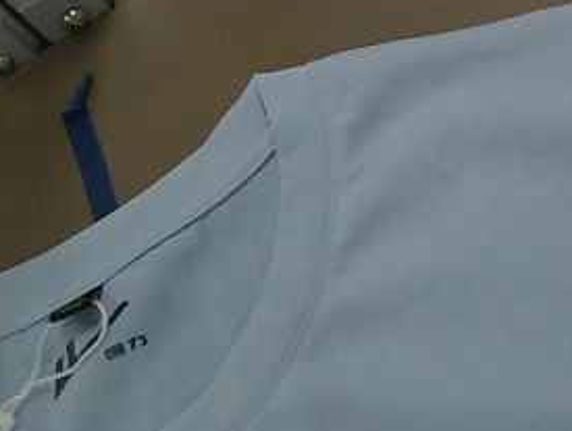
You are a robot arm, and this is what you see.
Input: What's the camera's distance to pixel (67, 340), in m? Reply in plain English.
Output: The depth of pixel (67, 340) is 0.31m.
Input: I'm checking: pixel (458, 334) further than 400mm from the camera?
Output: no
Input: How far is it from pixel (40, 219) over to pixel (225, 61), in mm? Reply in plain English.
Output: Straight-line distance, pixel (40, 219) to pixel (225, 61): 84mm.
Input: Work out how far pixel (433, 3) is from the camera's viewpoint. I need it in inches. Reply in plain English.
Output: Seen from the camera, pixel (433, 3) lies at a depth of 12in.
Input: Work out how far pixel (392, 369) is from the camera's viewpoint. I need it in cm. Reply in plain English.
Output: From where the picture was taken, pixel (392, 369) is about 26cm away.
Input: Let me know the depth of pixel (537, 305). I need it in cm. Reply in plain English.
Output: In camera coordinates, pixel (537, 305) has a depth of 25cm.
